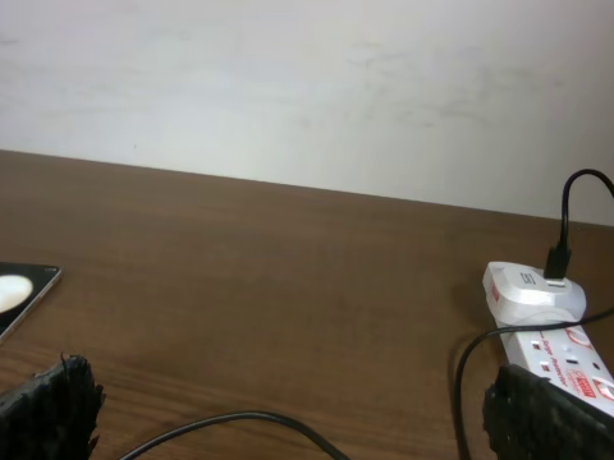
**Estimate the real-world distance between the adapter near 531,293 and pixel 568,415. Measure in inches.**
The straight-line distance between the adapter near 531,293 and pixel 568,415 is 11.8in.

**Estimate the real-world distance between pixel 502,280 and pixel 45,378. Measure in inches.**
The straight-line distance between pixel 502,280 and pixel 45,378 is 13.9in.

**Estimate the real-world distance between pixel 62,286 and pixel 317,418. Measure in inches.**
The straight-line distance between pixel 62,286 and pixel 317,418 is 10.7in.

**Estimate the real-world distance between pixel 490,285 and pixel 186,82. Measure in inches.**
The straight-line distance between pixel 490,285 and pixel 186,82 is 18.8in.

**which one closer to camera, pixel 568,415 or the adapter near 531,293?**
Of pixel 568,415 and the adapter near 531,293, the one in front from the camera's view is pixel 568,415.

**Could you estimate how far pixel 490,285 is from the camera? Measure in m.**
Pixel 490,285 has a depth from the camera of 0.401m.

